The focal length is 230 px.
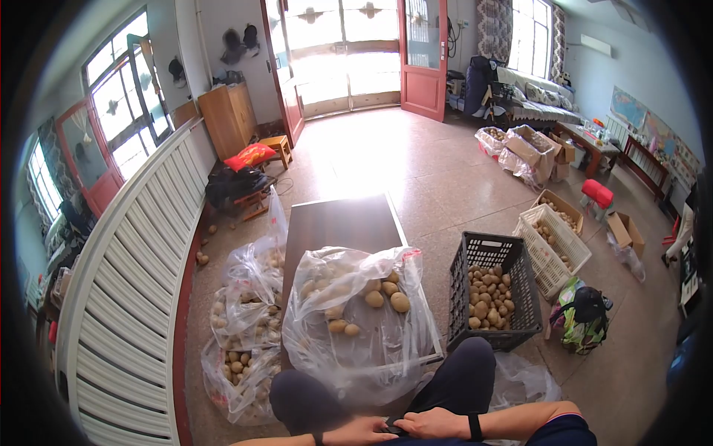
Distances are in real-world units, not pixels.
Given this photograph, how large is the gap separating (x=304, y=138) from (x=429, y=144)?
1354 millimetres

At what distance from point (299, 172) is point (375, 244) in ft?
3.900

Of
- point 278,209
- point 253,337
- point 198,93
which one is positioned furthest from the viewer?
point 198,93

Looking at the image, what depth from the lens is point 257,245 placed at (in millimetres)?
1031

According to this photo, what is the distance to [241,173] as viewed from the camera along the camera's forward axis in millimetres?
1357

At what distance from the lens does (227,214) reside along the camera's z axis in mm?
1496

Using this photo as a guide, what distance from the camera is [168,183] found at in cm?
90.9

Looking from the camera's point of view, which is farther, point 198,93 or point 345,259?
point 198,93

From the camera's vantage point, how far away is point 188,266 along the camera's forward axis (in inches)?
42.60

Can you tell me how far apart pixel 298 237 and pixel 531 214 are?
1.287 meters

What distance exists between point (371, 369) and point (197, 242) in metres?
1.332

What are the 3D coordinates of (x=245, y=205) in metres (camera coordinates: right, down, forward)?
(-0.865, -0.155, 1.491)

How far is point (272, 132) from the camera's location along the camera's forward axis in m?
2.365

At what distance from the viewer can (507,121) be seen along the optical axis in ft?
6.897

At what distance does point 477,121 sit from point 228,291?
2.932m

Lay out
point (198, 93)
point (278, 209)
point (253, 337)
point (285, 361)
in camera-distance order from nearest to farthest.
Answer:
point (285, 361) → point (253, 337) → point (278, 209) → point (198, 93)

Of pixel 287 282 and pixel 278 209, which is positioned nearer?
pixel 287 282

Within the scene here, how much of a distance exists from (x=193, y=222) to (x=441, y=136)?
231.2 cm

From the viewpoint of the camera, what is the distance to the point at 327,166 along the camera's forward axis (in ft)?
6.134

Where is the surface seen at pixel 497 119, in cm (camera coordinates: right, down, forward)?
(156.0, -126.4, 214.2)

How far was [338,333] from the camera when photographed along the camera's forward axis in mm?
709

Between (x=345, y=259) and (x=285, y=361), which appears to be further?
(x=345, y=259)

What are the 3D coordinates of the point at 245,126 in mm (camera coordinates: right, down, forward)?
(-1086, -917, 1735)
